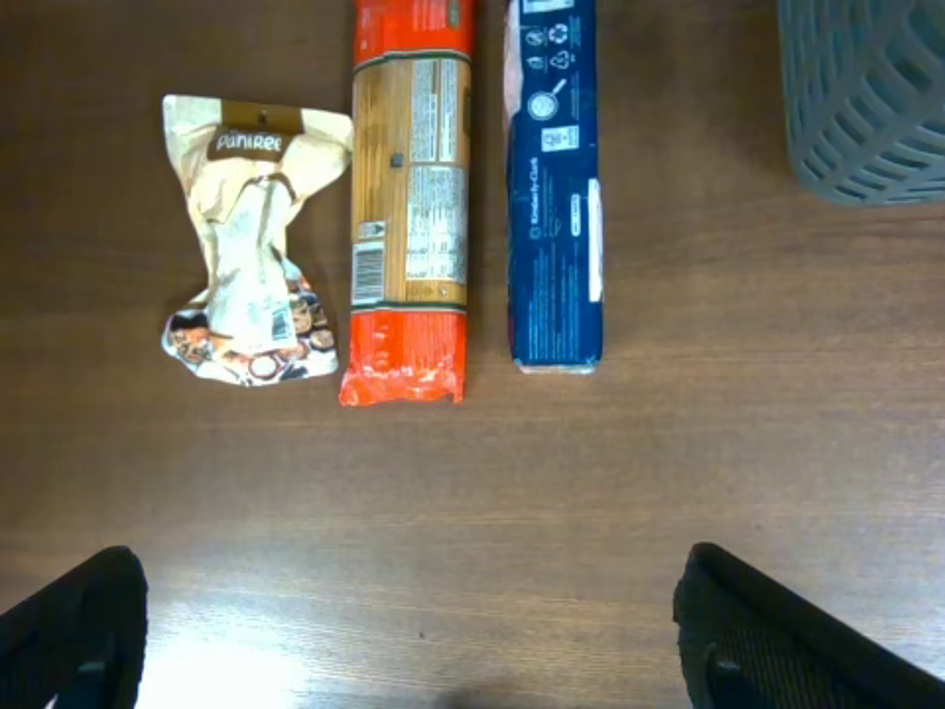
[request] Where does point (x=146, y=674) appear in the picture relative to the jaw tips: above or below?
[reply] Below.
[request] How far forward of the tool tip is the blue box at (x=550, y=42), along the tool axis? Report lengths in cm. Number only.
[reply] 36.3
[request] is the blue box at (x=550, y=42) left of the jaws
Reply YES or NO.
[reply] NO.
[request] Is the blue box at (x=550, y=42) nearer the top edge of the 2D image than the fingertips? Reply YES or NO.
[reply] YES.
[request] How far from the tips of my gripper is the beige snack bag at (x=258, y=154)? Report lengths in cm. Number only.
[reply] 44.1
